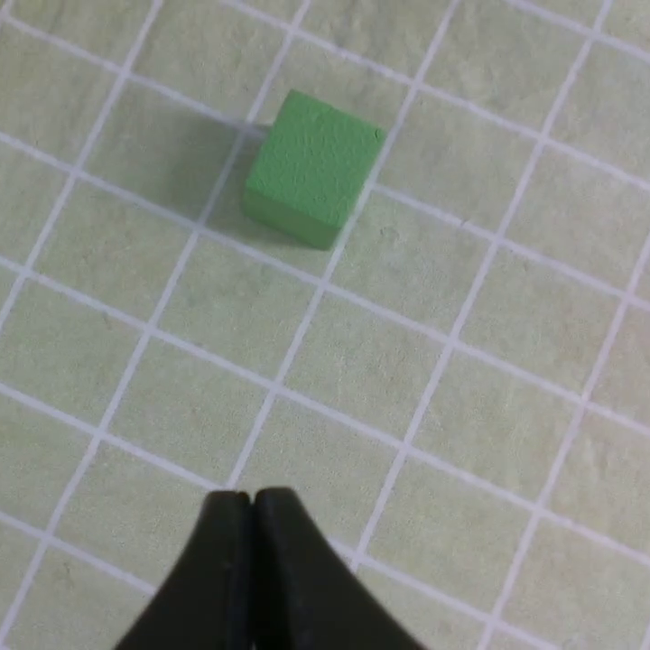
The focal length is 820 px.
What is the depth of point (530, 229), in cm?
29.5
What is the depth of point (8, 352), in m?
0.293
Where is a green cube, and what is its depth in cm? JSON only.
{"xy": [314, 166], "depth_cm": 26.3}
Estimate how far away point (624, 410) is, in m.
0.287
